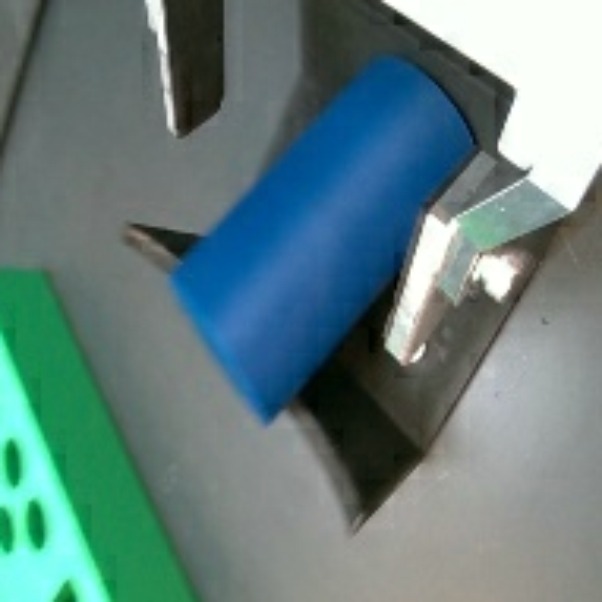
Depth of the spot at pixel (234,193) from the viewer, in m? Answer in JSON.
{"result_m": 0.255}
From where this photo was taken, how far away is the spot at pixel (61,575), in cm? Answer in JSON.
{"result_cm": 24.6}
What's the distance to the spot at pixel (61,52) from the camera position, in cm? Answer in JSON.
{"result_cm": 32.2}
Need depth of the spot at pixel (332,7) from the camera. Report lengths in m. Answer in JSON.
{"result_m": 0.195}
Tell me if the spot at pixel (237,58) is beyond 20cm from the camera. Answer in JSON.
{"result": true}
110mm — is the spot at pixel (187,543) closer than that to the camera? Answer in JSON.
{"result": false}
